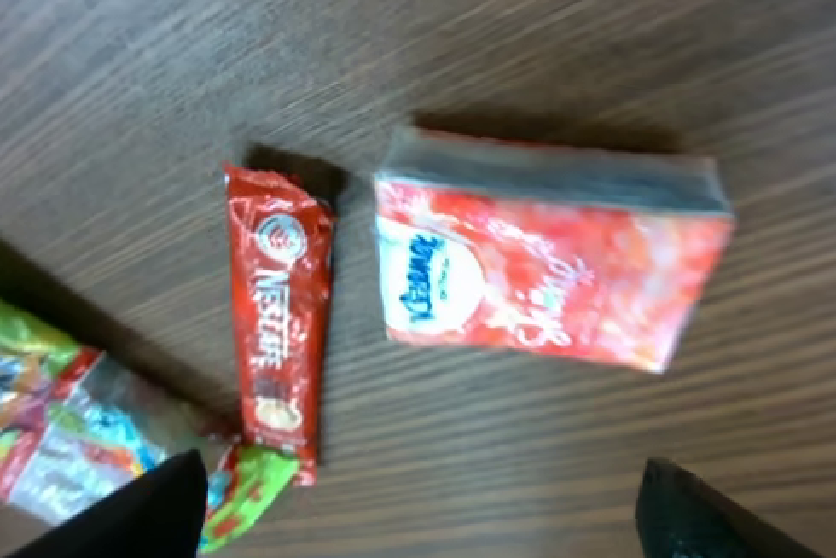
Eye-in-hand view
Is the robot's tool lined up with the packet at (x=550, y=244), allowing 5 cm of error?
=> yes
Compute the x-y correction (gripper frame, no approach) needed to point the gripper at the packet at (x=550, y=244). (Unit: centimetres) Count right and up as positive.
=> [2.8, 2.7]
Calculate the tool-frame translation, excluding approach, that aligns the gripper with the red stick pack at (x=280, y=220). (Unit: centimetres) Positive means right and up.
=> [-3.9, 2.2]
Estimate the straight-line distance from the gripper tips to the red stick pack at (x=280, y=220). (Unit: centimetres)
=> 8.6
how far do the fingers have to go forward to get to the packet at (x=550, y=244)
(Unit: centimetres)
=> 4.2
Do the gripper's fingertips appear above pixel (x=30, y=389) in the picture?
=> no
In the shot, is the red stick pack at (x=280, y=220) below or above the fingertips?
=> above
